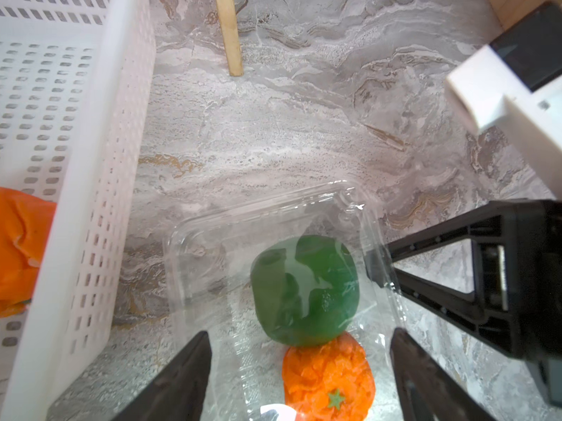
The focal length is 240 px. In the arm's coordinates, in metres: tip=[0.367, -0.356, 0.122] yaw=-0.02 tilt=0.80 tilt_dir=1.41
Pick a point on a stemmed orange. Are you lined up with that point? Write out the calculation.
Stemmed orange: at (329, 375)
Going straight down, the gripper lands at: (291, 325)
Error right in the picture ≈ 0.023 m
Error up in the picture ≈ -0.026 m
Picture right, in the arm's axes = (cos(yaw), sin(yaw)) = (cos(-0.02), sin(-0.02)) = (1.000, -0.020)
Picture up, in the arm's axes = (-sin(yaw), cos(yaw)) = (0.020, 1.000)
Move = error right × picture right + error up × picture up = 0.023 × (1.000, -0.020) + (-0.026) × (0.020, 1.000) = (0.022, -0.026) m
New position = tip + move = (0.367, -0.356) + (0.022, -0.026) = (0.389, -0.382) m
Length of the move = √(0.022² + (-0.026)²) = 0.034 m
Lined up (within 0.02 m)? 0.034 ≥ 0.02, so no
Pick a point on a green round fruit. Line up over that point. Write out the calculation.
Green round fruit: at (304, 291)
Going straight down, the gripper lands at: (291, 325)
Error right in the picture ≈ 0.008 m
Error up in the picture ≈ 0.017 m
Picture right, in the arm's axes = (cos(yaw), sin(yaw)) = (cos(-0.02), sin(-0.02)) = (1.000, -0.020)
Picture up, in the arm's axes = (-sin(yaw), cos(yaw)) = (0.020, 1.000)
Move = error right × picture right + error up × picture up = 0.008 × (1.000, -0.020) + 0.017 × (0.020, 1.000) = (0.008, 0.017) m
New position = tip + move = (0.367, -0.356) + (0.008, 0.017) = (0.375, -0.339) m
Length of the move = √(0.008² + 0.017²) = 0.019 m
Already lined up (within 0.02 m)? 0.019 < 0.02, so yes
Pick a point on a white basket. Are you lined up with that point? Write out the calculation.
White basket: at (87, 218)
Going straight down, the gripper lands at: (291, 325)
Error right in the picture ≈ -0.094 m
Error up in the picture ≈ 0.046 m
Picture right, in the arm's axes = (cos(yaw), sin(yaw)) = (cos(-0.02), sin(-0.02)) = (1.000, -0.020)
Picture up, in the arm's axes = (-sin(yaw), cos(yaw)) = (0.020, 1.000)
Move = error right × picture right + error up × picture up = -0.094 × (1.000, -0.020) + 0.046 × (0.020, 1.000) = (-0.093, 0.048) m
New position = tip + move = (0.367, -0.356) + (-0.093, 0.048) = (0.274, -0.308) m
Length of the move = √((-0.093)² + 0.048²) = 0.105 m
Lined up (within 0.02 m)? 0.105 ≥ 0.02, so no
